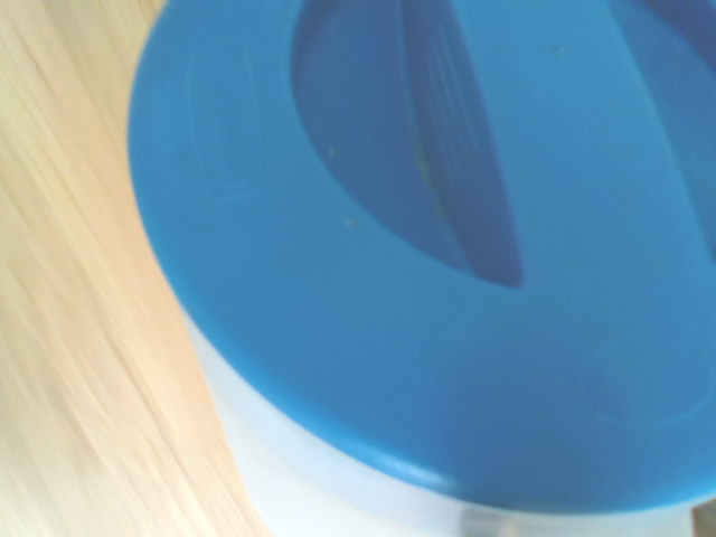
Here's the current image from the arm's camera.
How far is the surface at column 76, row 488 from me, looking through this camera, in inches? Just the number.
19.2
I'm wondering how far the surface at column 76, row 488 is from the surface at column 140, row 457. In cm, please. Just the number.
4.9
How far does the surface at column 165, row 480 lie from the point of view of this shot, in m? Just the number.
0.502
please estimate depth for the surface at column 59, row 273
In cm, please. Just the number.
44.3
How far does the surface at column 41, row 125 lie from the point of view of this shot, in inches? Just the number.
16.5
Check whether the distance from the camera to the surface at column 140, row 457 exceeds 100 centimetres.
No
